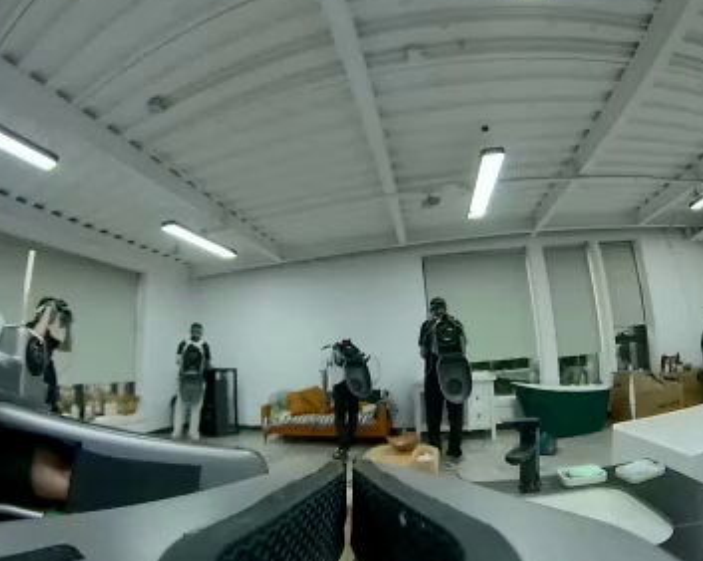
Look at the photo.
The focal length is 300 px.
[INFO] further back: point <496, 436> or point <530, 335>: point <530, 335>
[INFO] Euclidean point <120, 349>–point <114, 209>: 7.0 feet
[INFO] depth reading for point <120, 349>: 12.4 feet
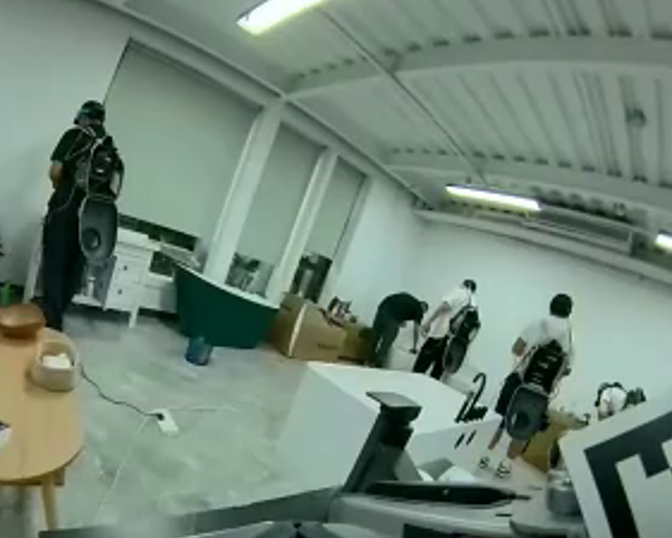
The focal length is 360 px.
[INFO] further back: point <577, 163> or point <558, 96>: point <577, 163>
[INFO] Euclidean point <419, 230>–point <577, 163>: 8.7 feet
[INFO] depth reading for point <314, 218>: 15.2 feet
